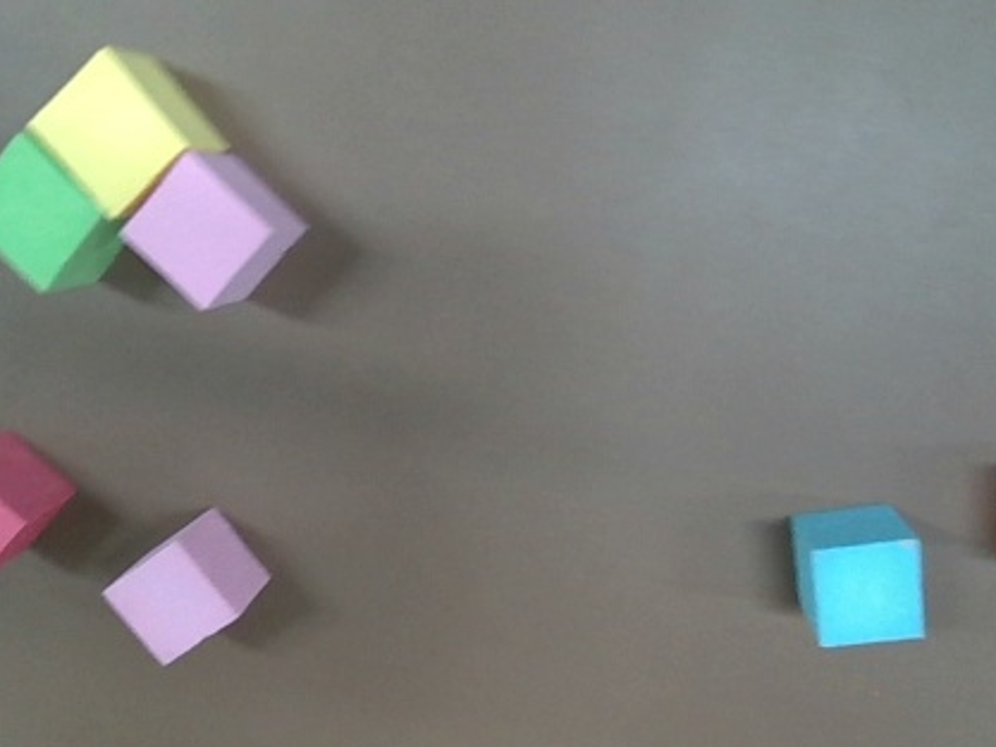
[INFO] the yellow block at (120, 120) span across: 7.7 cm
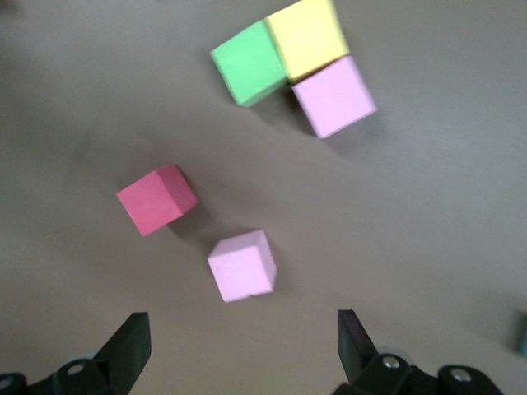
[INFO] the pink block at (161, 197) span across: 7.9 cm
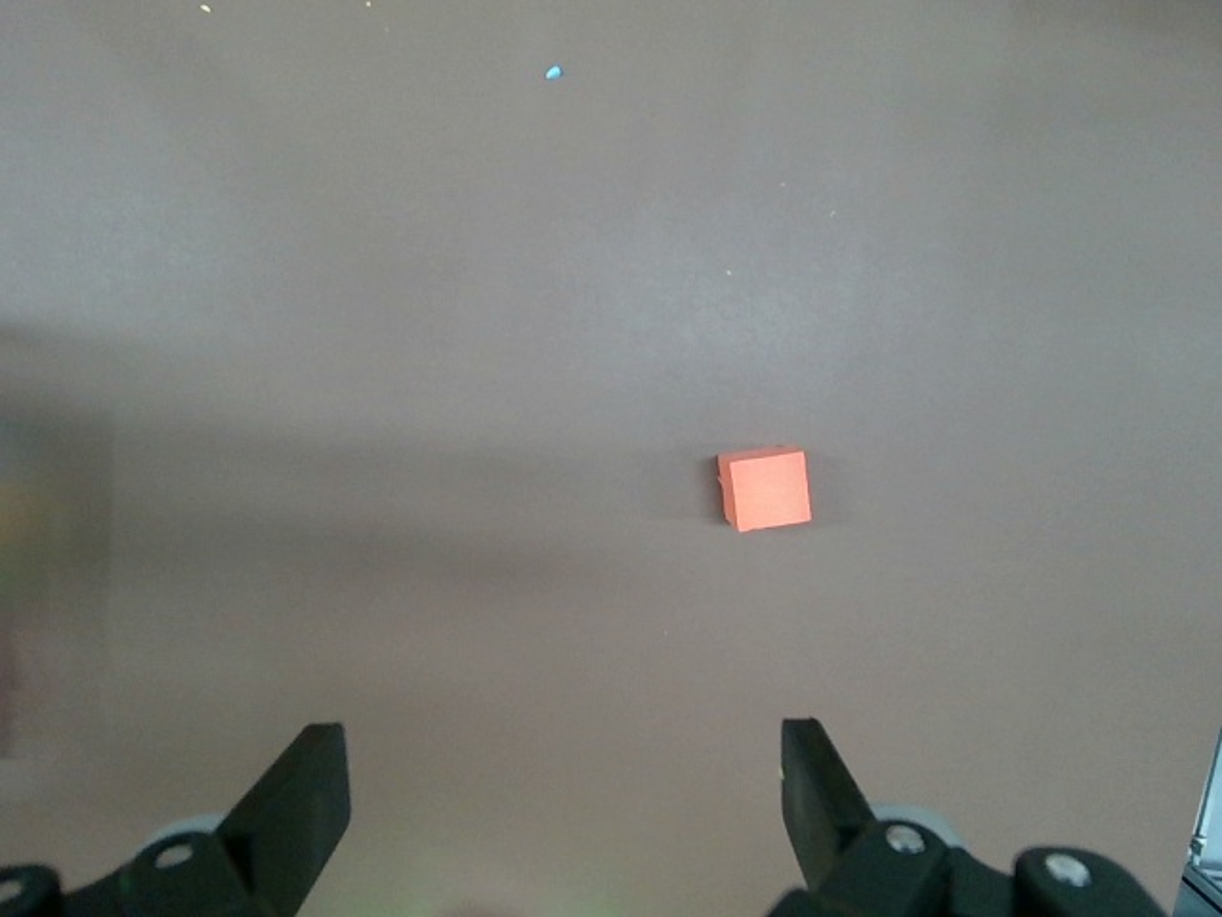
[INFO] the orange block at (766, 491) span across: 6.8 cm
